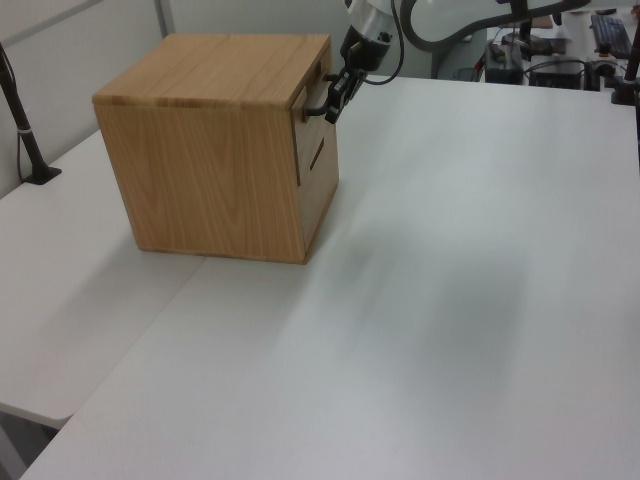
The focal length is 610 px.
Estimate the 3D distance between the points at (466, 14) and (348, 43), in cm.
23.3
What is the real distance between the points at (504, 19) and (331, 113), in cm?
36.6
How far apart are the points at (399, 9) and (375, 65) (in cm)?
10.4
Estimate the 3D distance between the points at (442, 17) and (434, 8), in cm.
1.6
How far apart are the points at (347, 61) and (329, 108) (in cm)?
10.7
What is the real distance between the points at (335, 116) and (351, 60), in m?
0.125
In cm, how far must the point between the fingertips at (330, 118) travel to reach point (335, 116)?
1.8
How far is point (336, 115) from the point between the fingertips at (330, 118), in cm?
2.1
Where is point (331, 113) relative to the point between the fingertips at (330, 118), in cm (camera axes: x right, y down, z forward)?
0.1, -0.4, -2.3
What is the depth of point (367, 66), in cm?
102.2
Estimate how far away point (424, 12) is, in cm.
84.6
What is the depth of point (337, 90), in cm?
102.9
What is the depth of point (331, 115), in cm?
111.1
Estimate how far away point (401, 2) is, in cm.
94.7
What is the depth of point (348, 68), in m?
1.027
